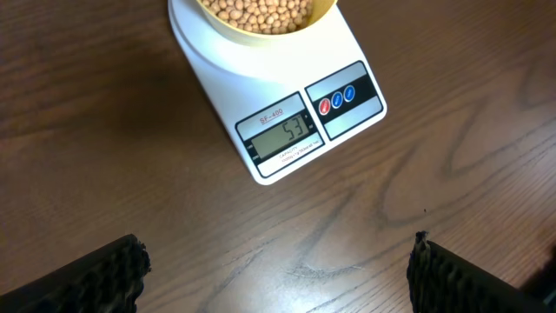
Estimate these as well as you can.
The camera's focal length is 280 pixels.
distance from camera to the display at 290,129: 255mm
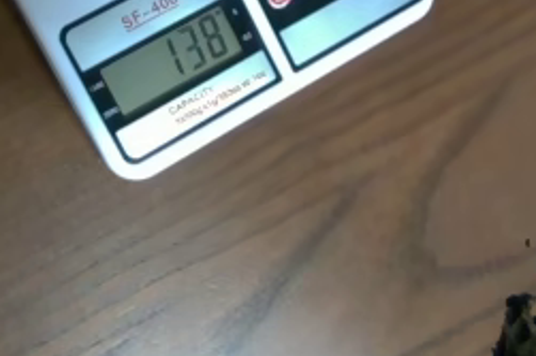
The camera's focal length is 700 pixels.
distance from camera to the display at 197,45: 254mm
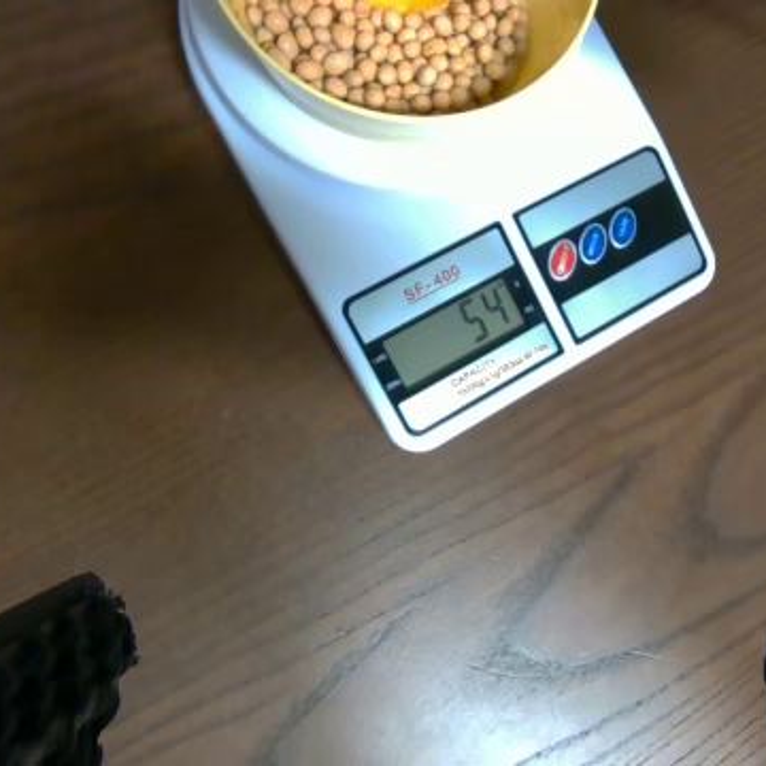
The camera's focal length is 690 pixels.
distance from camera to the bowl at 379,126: 209mm
